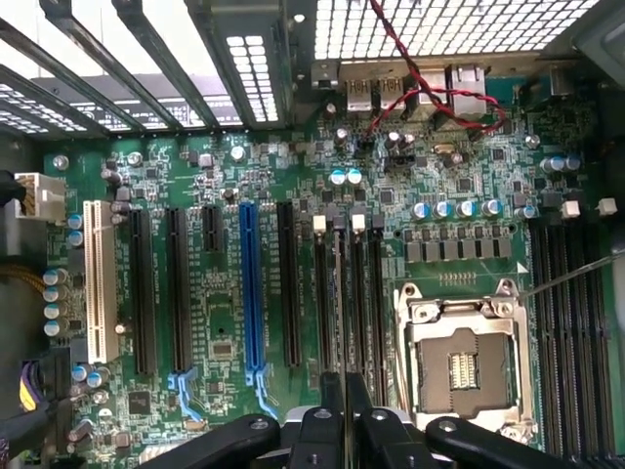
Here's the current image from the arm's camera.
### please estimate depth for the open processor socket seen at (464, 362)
Estimated at 21.5 centimetres.

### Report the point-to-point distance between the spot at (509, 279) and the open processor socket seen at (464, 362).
Looks like 5.4 centimetres.

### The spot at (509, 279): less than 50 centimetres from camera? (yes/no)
yes

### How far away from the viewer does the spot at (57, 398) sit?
19.9 centimetres, roughly.

